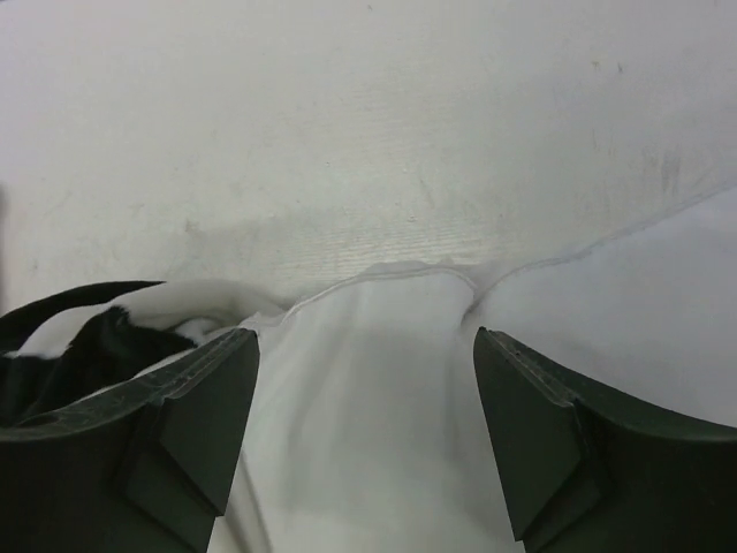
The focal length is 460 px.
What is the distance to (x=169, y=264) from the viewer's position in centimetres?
41.2

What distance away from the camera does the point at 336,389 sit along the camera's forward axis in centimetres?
35.7

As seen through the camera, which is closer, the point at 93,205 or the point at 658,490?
the point at 658,490

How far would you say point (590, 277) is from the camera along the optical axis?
1.034 feet

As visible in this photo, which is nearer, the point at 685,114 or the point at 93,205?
the point at 685,114

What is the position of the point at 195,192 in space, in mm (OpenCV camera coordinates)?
(-153, -73, 404)

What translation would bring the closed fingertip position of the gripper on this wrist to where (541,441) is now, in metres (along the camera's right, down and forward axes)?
(0.041, 0.018, -0.051)

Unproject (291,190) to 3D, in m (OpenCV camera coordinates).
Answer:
(-0.062, -0.070, 0.378)

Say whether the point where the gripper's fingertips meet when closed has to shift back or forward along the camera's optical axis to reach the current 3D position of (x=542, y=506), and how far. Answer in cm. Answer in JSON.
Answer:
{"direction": "back", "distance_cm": 5.5}

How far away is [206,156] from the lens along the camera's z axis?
400 mm

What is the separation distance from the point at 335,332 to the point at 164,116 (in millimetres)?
254

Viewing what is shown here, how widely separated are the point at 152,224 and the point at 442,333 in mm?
281

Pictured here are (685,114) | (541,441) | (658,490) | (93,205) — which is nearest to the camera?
(658,490)

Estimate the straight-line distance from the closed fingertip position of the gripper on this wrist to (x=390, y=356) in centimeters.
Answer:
20.8

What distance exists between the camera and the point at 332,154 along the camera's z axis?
0.368 m

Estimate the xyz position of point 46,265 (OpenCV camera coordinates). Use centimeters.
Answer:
(-32.3, -1.0, 45.3)

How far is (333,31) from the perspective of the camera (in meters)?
0.365

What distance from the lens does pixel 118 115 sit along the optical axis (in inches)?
16.76

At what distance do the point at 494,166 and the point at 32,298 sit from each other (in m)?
0.465

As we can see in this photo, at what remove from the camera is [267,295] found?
384 millimetres

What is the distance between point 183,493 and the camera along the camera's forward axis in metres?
0.091

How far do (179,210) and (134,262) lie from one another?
6.9 cm

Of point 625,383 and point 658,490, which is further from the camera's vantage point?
point 625,383

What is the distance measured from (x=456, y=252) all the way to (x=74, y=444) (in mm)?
305

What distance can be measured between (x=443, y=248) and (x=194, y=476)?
273mm

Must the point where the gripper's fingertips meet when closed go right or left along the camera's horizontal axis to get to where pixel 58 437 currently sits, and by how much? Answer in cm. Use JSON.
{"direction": "left", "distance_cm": 3.7}

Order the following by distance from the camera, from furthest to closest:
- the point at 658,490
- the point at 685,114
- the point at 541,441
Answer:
the point at 685,114
the point at 541,441
the point at 658,490
